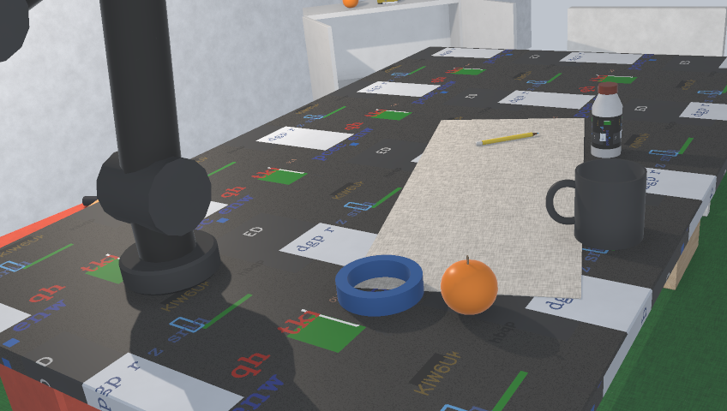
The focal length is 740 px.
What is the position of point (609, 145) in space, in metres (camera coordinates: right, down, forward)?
(0.400, -0.097, 1.212)

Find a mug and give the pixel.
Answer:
(605, 203)

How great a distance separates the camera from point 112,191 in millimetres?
929

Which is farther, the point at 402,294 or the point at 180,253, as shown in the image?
the point at 180,253

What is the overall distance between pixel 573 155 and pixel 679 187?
19.8 cm

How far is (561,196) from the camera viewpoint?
109.8 centimetres

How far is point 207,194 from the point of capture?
0.96 m

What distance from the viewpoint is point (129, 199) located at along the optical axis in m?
0.91

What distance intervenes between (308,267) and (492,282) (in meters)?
0.27

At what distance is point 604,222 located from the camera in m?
0.92

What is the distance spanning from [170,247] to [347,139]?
56.5 centimetres

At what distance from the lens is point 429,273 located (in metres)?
0.93

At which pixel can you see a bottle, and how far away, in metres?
(607, 122), 1.196 metres

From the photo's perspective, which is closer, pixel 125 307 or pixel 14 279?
pixel 125 307

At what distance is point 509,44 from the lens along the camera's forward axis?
2614 millimetres

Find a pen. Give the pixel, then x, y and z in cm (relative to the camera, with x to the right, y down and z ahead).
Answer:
[505, 139], at (25.5, -11.9, 133.6)

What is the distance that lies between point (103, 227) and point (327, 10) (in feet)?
6.01

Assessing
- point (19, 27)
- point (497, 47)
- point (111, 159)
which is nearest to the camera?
point (19, 27)

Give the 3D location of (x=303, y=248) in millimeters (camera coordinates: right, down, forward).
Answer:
(-82, 60, 1029)

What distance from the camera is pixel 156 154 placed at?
90.8 centimetres
